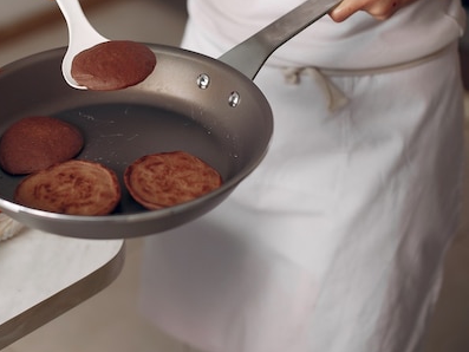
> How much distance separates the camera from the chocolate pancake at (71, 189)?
45.6 in
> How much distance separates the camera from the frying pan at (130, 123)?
49.2 in
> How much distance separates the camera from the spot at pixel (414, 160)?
55.1 in
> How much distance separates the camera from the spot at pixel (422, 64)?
54.3 in
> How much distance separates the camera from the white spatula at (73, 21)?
49.7 in
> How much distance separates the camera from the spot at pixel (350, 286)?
55.3 in
